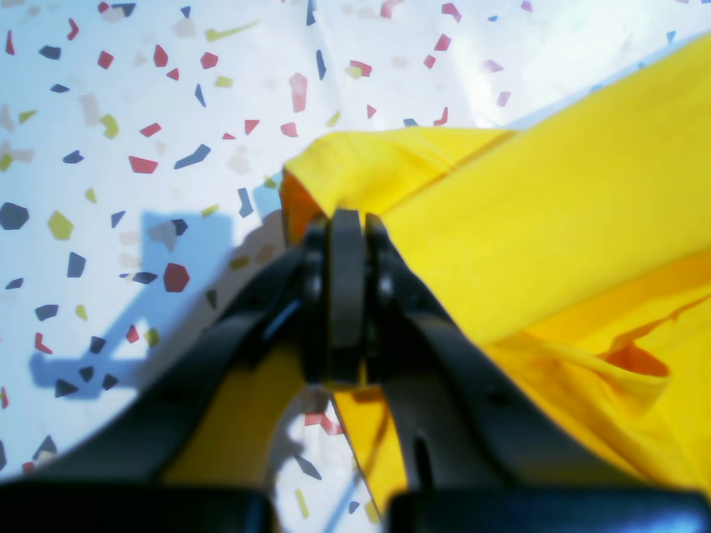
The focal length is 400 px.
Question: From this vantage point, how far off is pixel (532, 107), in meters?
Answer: Around 0.219 meters

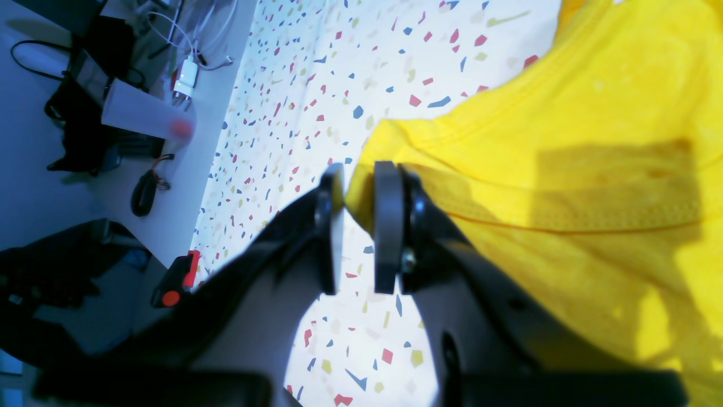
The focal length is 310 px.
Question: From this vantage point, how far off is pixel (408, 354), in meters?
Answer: Around 0.216 meters

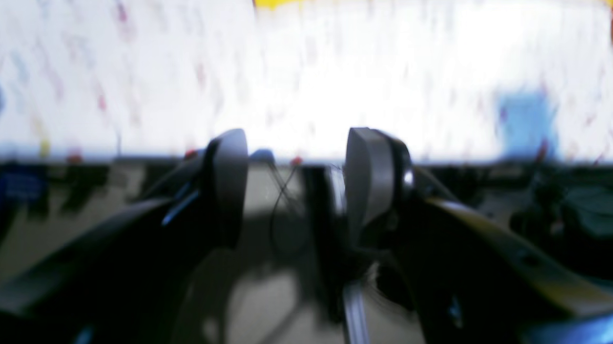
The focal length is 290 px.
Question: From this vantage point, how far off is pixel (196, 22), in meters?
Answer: Around 0.224 meters

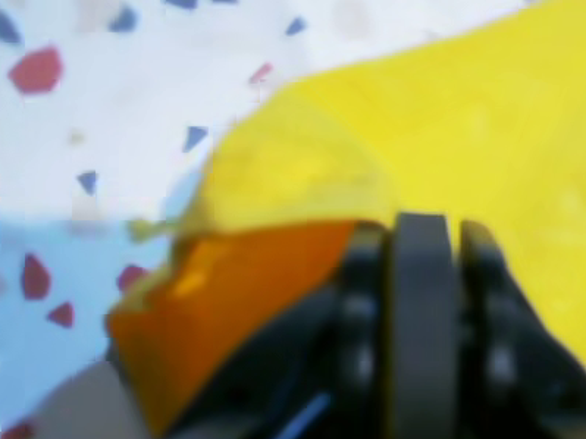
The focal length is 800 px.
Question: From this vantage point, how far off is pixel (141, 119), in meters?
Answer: Around 0.220 meters

